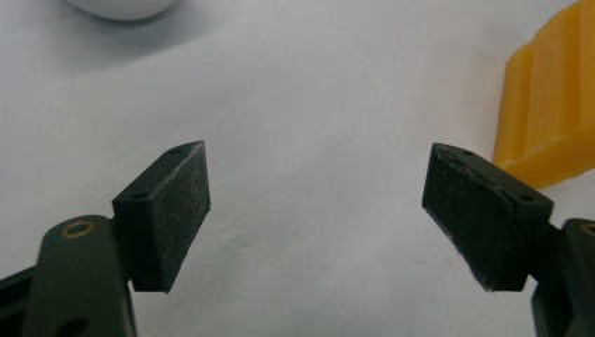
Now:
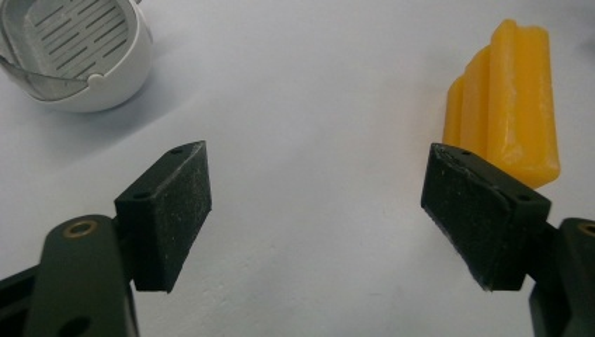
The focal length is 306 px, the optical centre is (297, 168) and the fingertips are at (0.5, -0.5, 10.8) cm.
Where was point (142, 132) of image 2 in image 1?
[168, 54]
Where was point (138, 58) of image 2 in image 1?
out of view
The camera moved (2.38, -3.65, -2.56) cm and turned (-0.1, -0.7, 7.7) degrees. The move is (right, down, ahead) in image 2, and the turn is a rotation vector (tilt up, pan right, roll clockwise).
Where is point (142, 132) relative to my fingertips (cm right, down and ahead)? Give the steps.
Match in image 1: (168, 54)
Lens distortion: small
Corrected for the turn = (168, 54) rotated by (0.1, 0.7, -7.7) degrees = (158, 72)
Shift in y = 72 − 132 = -60 px
Pixels from centre = 72 − 168 = -96 px
Depth = (focal length × move down − pixels from centre × move ahead) ÷ shift = (306 × (-3.65) − (-96) × (-2.56)) ÷ (-60) = (-1116.9 − 245.76) ÷ (-60) = -1362.66 ÷ (-60) = 22.7 cm
Right of the camera ≈ -11.6 cm
Down from the camera ≈ -2.7 cm
From the fingertips = (right, down, depth) − fingertips = (-11.6, -2.7, 22.7) − (0.5, -0.5, 10.8) = (-12.1, -2.2, 11.9) cm
Between the fingers? no
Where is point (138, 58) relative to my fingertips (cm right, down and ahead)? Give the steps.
Match in image 1: out of view, so can't triangulate
Depth ≈ 19.3 cm
Right of the camera ≈ -10.2 cm
Down from the camera ≈ -7.0 cm
From the fingertips = (right, down, depth) − fingertips = (-10.2, -7.0, 19.3) − (0.5, -0.5, 10.8) = (-10.7, -6.5, 8.5) cm
Between the fingers? no
